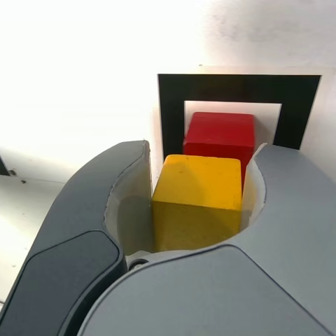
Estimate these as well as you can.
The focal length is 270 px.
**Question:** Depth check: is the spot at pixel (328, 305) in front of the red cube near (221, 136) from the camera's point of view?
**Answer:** Yep

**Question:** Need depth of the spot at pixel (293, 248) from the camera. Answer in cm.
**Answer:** 6.3 cm

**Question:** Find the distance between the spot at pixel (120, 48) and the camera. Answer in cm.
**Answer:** 17.5 cm

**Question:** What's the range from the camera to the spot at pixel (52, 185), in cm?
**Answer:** 27.3 cm

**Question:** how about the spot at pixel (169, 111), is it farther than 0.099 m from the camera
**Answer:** Yep

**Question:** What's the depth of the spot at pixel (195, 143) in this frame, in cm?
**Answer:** 16.0 cm

